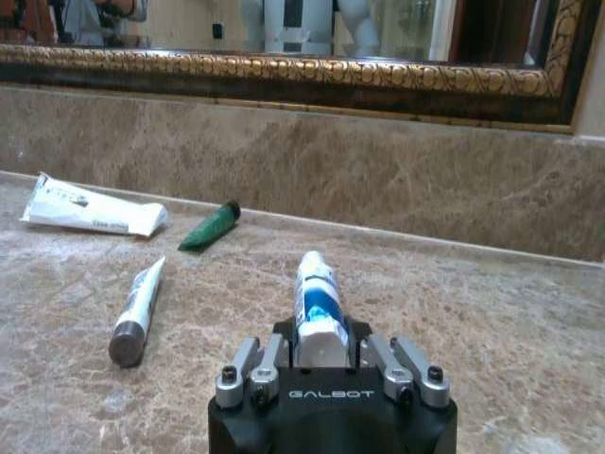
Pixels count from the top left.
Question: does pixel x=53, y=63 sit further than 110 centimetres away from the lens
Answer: no

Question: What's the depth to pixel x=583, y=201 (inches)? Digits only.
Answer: 15.6

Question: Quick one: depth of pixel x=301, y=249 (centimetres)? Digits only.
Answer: 40.0

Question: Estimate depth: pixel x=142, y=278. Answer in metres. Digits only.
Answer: 0.285

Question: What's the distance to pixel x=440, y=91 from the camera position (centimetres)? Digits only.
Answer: 39.8

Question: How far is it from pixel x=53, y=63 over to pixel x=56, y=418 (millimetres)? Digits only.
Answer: 514

